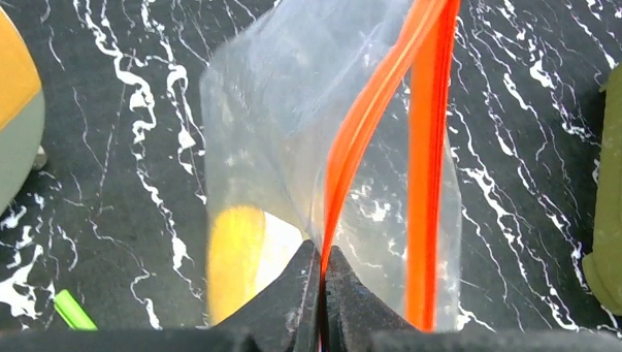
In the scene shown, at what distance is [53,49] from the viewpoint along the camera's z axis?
443 mm

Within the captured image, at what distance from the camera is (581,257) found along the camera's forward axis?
460 millimetres

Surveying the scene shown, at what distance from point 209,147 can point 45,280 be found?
175 mm

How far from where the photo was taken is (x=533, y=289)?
1.430 ft

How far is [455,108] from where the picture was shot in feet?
1.668

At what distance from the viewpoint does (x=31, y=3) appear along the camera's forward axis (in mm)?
459

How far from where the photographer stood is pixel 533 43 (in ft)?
1.890

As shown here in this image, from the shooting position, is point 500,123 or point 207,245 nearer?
point 207,245

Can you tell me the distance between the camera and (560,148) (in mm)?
515

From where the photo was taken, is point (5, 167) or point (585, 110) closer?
point (5, 167)

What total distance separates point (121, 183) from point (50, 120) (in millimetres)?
89

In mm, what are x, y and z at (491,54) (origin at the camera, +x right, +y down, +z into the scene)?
(226, -151, 553)

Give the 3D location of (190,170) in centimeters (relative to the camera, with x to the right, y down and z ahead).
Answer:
(-11.1, -0.4, 42.0)

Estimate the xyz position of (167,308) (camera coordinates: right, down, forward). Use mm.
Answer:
(-118, 109, 367)

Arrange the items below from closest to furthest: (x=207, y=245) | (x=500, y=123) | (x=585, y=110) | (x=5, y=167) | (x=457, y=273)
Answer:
(x=5, y=167) < (x=207, y=245) < (x=457, y=273) < (x=500, y=123) < (x=585, y=110)

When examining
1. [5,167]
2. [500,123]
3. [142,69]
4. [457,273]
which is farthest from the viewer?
[500,123]

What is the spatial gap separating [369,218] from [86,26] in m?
0.341

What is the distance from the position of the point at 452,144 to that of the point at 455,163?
0.024 m

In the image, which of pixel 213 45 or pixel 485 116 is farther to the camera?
pixel 485 116

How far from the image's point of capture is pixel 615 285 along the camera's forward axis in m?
0.413

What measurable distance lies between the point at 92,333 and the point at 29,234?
40.0 centimetres

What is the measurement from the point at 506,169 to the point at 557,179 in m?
0.065

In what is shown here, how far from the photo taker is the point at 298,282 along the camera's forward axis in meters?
0.106
